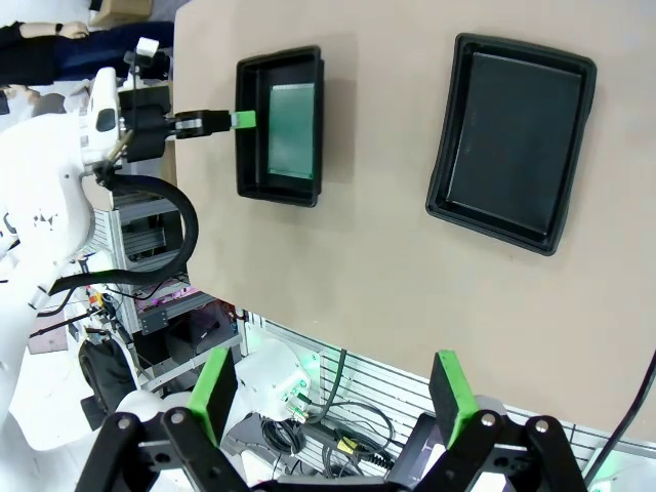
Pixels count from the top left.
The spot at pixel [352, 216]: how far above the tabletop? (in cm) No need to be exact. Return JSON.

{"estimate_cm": 0}

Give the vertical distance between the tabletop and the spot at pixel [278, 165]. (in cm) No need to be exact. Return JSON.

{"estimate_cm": 2}

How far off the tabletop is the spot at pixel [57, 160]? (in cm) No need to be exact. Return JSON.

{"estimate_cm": 29}

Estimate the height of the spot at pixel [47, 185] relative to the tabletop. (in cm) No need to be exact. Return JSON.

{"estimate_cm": 31}

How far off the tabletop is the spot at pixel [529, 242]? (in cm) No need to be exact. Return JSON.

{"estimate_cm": 3}

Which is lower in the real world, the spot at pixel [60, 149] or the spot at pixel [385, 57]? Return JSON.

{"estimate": "spot at pixel [385, 57]"}

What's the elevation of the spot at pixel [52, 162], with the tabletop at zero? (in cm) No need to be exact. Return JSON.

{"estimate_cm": 30}

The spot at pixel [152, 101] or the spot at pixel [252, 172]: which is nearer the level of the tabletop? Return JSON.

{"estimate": "spot at pixel [252, 172]"}

